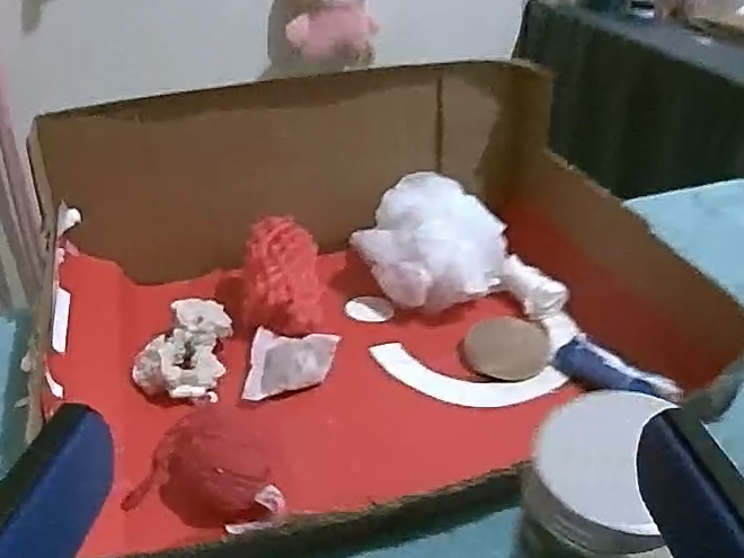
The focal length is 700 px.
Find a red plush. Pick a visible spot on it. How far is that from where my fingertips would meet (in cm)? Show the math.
Where the fingertips would meet: at (369, 402), depth ≈ 13.1 cm
Red plush: at (285, 292), depth ≈ 40.9 cm
Ahead = object depth - fingertip depth = 40.9 - 13.1 = 27.8 cm
Right of the fingertips ≈ -5.0 cm
Down from the fingertips ≈ 0.8 cm
Total distance = √(ahead² + right² + down²) = √(27.8² + (-5.0)² + 0.8²) = 28.3 cm
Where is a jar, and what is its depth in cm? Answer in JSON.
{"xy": [592, 557], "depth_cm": 16.7}
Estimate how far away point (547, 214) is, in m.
0.515
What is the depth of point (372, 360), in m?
0.410
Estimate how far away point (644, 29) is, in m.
1.144
